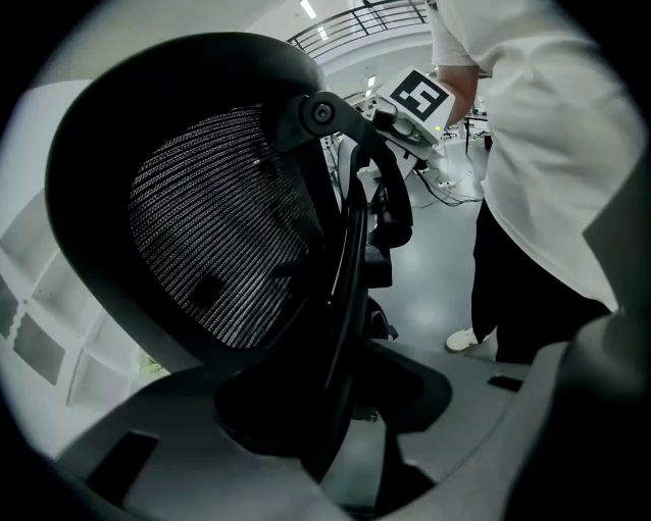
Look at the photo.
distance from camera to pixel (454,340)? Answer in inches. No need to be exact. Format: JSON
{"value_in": 26}
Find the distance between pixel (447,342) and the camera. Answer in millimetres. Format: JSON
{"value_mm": 691}
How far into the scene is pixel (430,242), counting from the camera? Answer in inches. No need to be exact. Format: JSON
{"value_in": 50}
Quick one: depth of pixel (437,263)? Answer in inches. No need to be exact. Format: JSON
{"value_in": 43}
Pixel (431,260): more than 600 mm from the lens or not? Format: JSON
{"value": true}
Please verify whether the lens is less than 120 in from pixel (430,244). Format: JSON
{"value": true}
